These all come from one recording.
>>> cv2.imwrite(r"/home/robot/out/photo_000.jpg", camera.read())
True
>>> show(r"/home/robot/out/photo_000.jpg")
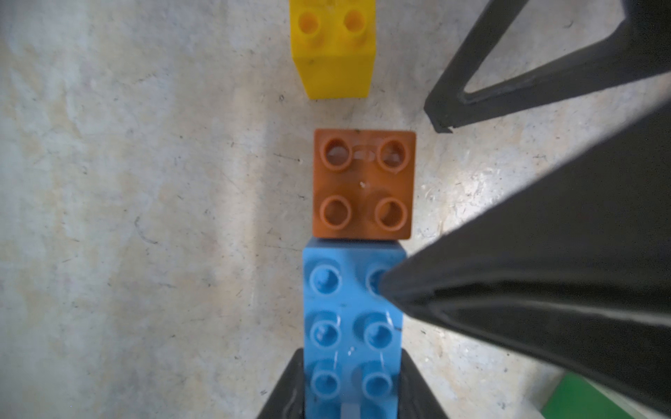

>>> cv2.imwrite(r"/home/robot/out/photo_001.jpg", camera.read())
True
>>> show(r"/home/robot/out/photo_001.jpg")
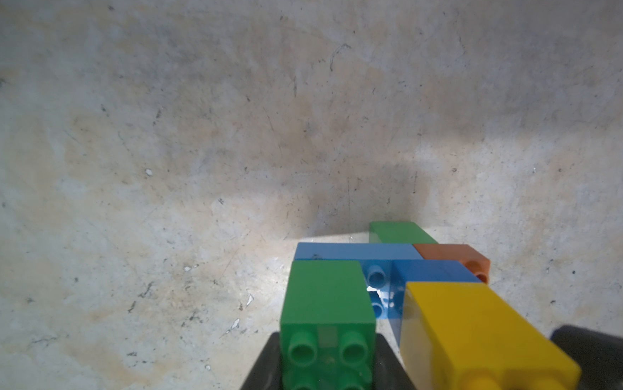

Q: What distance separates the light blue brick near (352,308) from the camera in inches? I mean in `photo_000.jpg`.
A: Roughly 2.6 inches
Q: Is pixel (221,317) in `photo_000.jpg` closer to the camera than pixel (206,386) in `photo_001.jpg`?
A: Yes
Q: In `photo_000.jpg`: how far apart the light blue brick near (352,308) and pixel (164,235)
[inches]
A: Roughly 4.6 inches
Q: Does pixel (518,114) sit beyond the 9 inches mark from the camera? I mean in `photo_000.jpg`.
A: No
